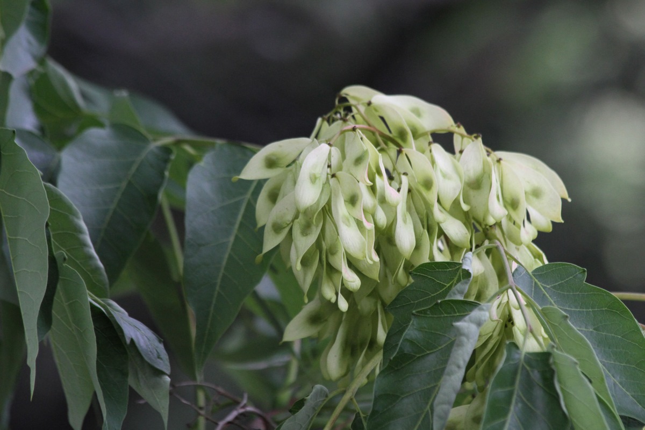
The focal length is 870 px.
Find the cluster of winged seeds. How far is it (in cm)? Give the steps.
Pixel: (394, 215)
Edge pixels: (265, 240), (559, 181)
Size in the image = √((559 − 265)² + (240 − 181)²) = 300 px
Actual size ≈ 13.5 cm
Depth = focal length × actual size ÷ size in the image = 870 × 13.5 ÷ 300 = 39.1 cm
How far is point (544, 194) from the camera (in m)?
0.41
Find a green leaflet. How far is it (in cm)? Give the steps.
Pixel: (220, 245)
Edge pixels: (199, 371), (226, 144)
Size in the image = √((226 − 199)² + (371 − 144)²) = 229 px
Actual size ≈ 11.8 cm
Depth = focal length × actual size ÷ size in the image = 870 × 11.8 ÷ 229 = 44.8 cm
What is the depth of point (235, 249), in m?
0.45
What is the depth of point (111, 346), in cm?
39.6
